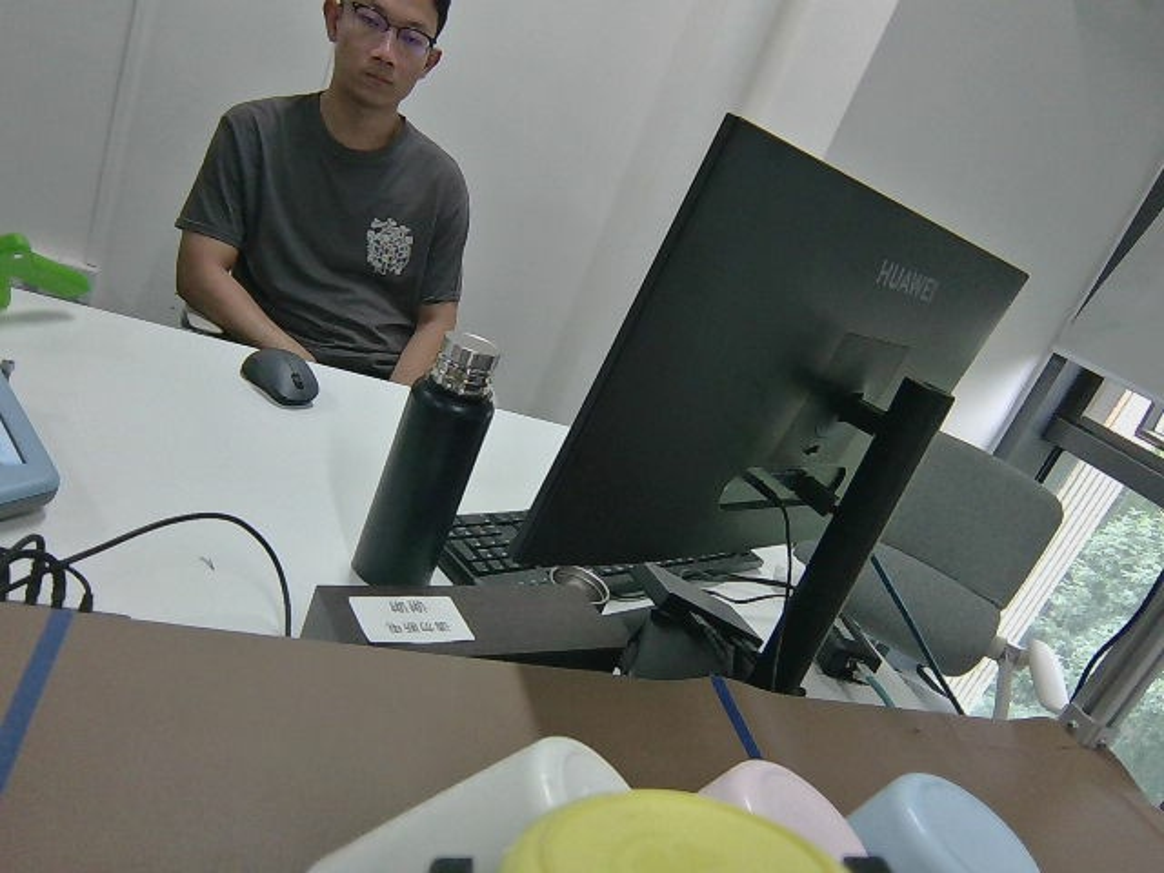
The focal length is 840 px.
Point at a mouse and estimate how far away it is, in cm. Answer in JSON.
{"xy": [277, 377], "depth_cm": 97.3}
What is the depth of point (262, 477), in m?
0.810
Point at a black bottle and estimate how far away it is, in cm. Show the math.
Pixel: (422, 464)
Endpoints: (391, 448), (470, 476)
Size in the image = √((470 - 391)² + (476 - 448)²) = 84 px
Real size ≈ 6.8 cm
Depth = focal length × real size / size in the image = 840 × 6.8 / 84 = 68.0 cm
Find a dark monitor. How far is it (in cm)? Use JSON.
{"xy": [764, 366], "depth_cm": 59.8}
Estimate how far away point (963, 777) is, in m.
0.605
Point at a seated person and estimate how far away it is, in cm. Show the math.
Pixel: (339, 220)
Endpoints: (186, 200), (468, 200)
Size in the image = 468 - 186 = 282 px
Real size ≈ 48.4 cm
Depth = focal length × real size / size in the image = 840 × 48.4 / 282 = 144.2 cm
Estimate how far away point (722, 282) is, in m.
0.522
